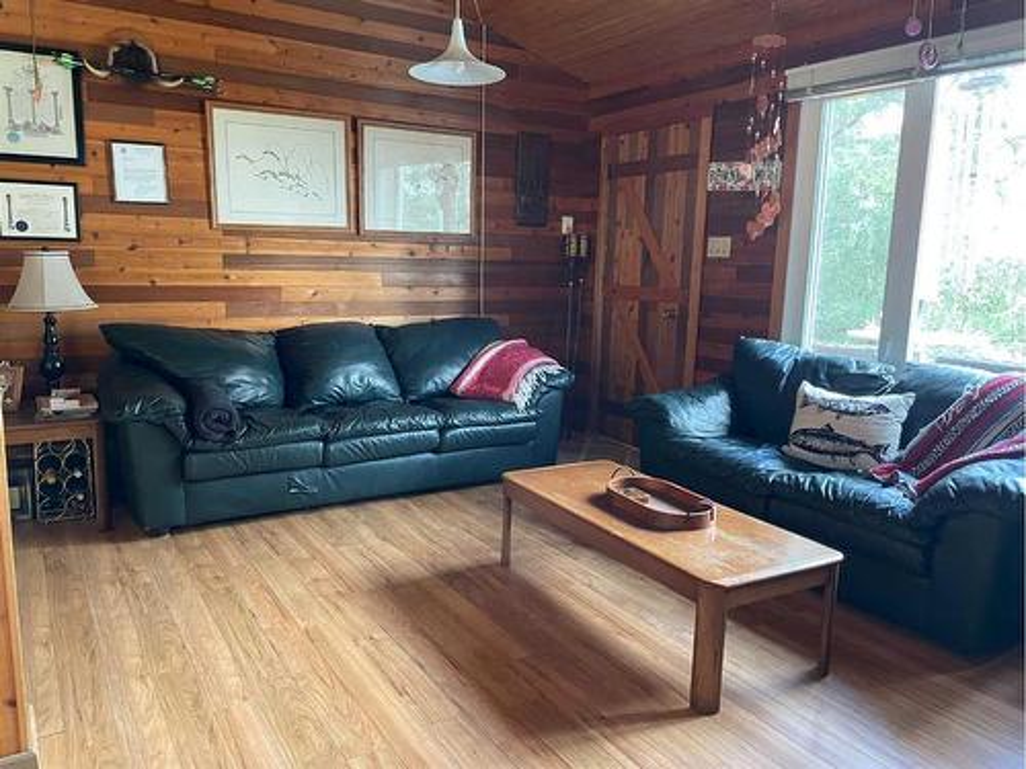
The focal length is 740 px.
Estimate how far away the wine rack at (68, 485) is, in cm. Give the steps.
Opposite edges: (65, 440), (65, 520)
Physical size: about 37.8 cm
Size in pixels = 520 - 440 = 80 px
Distance = focal length * physical size / size in pixels = 740 * 37.8 / 80 = 349.6 cm
